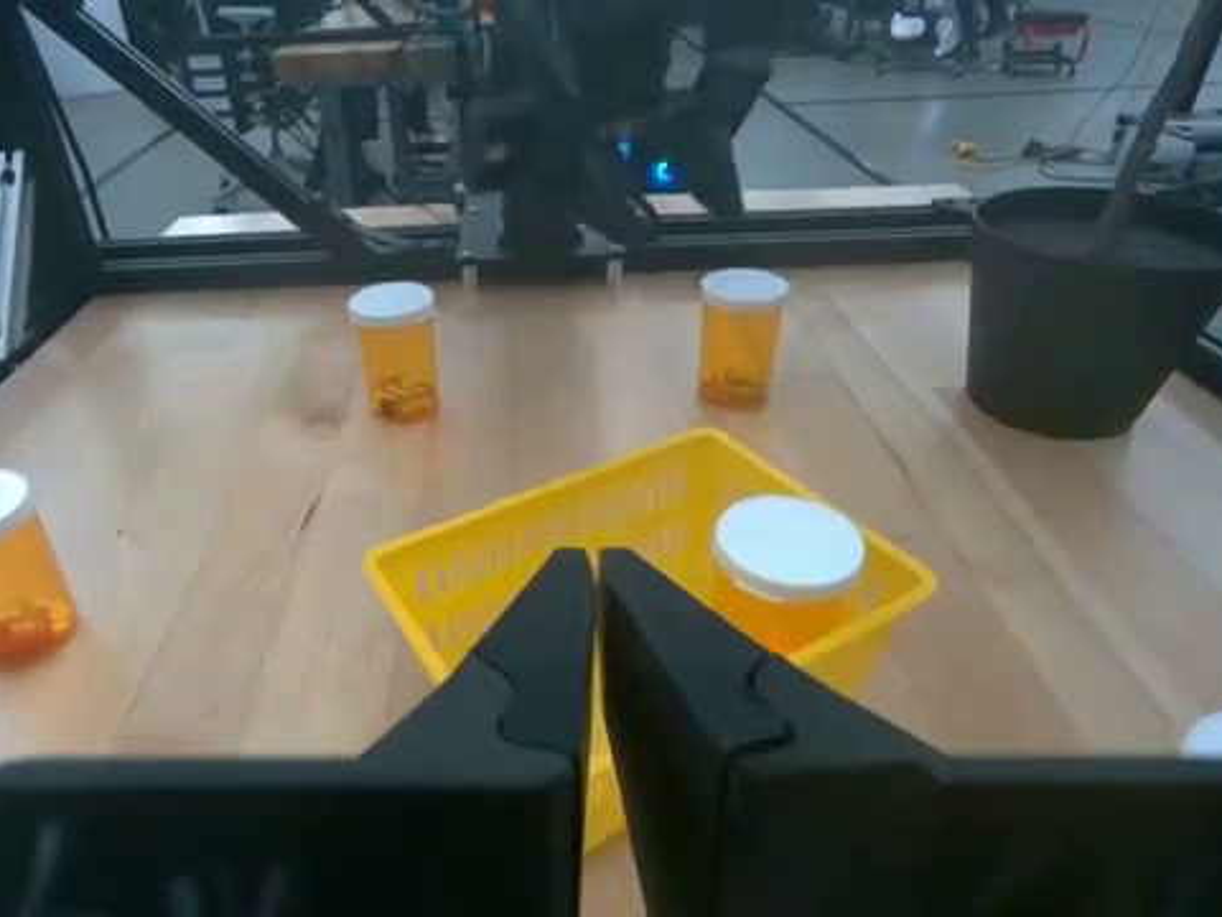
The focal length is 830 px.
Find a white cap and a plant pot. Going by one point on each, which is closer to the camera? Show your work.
White cap: at (787, 543), depth ≈ 26.2 cm
Plant pot: at (1088, 327), depth ≈ 38.0 cm
Compare the depths: 26.2 < 38.0
Closer to the camera: white cap
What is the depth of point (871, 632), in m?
0.249
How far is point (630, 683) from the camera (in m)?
0.085
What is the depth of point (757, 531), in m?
0.268
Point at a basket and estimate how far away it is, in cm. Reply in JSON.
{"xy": [645, 500], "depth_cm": 33.1}
